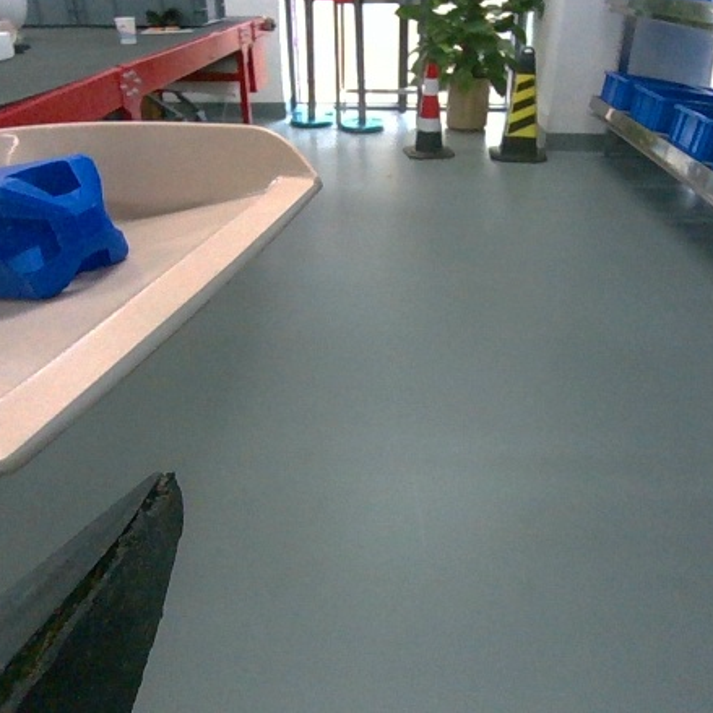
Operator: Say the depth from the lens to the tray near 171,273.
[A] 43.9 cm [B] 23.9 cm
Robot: B
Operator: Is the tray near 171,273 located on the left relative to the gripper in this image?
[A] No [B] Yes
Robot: B
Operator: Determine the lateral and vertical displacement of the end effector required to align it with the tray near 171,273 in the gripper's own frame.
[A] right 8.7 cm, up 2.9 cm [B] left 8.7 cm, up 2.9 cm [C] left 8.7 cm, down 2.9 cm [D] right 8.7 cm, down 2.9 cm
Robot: C
